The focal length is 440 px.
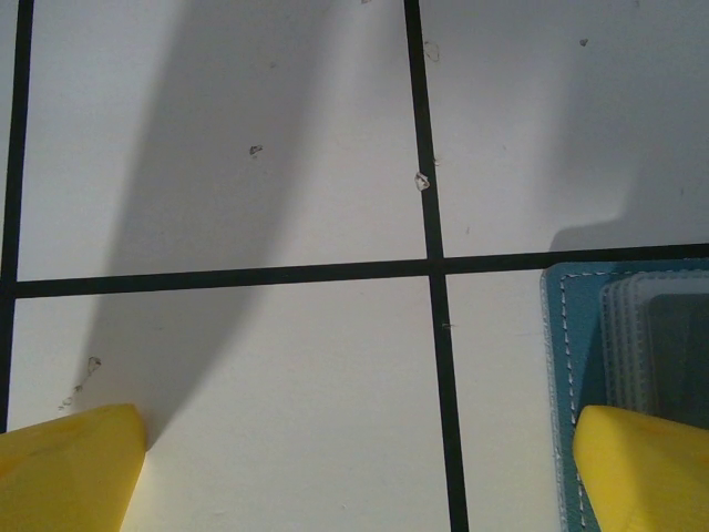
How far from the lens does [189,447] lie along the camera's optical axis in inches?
3.77

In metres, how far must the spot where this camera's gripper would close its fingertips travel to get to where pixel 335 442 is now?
0.007

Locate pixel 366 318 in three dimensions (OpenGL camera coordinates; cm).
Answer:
(0.3, -1.2, -10.1)

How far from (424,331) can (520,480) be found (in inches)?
1.51

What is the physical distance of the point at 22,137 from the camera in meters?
0.107

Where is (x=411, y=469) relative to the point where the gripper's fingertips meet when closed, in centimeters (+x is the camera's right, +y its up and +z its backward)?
(1.2, -1.0, -0.2)

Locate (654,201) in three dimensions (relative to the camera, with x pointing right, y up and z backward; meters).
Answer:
(0.074, 0.017, -0.107)

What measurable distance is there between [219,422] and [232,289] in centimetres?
3.0

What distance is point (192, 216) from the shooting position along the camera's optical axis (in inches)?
4.10

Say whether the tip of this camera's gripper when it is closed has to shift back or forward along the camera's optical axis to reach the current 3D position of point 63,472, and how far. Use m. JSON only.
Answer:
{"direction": "back", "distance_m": 0.024}

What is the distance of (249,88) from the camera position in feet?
0.360

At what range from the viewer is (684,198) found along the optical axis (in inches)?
4.21

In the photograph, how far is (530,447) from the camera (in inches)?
3.82

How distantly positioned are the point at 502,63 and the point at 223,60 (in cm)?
7.2

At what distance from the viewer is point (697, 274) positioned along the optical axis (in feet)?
0.322

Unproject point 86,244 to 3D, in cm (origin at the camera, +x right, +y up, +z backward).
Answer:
(-6.3, 0.6, -10.3)

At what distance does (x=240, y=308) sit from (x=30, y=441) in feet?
0.146

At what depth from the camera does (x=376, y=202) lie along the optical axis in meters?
0.105

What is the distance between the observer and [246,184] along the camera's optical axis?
106mm

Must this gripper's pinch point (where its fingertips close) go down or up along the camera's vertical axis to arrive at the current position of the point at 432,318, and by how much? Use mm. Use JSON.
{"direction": "up", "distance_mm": 23}

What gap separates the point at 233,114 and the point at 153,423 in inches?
2.96

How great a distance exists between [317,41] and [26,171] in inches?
3.10
